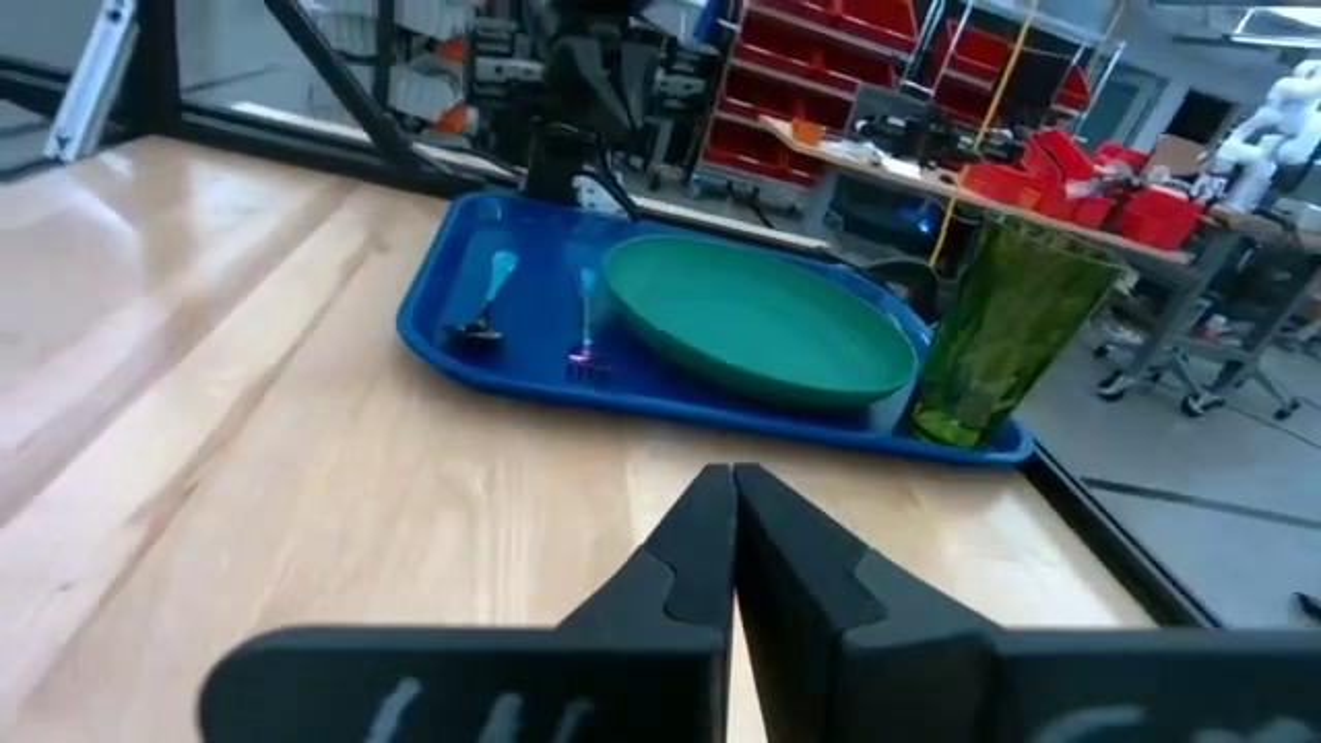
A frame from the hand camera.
the cup near (1039,277) width (real) = 7.2 cm
longest extent of the cup near (1039,277) = 14.7 cm
estimated 3D distance, the cup near (1039,277) to the fork near (585,368) = 27.8 cm
the teal-green plate near (735,312) depth = 55.8 cm
